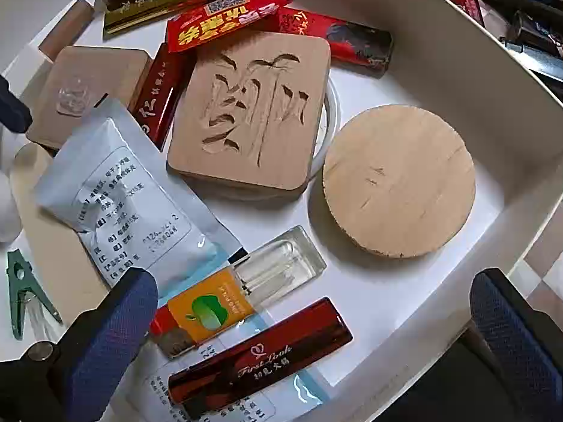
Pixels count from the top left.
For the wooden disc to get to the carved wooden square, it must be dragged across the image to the left.
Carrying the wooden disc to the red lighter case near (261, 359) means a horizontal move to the left in the frame.
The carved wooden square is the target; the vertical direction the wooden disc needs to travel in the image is up.
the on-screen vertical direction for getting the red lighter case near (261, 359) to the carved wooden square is up
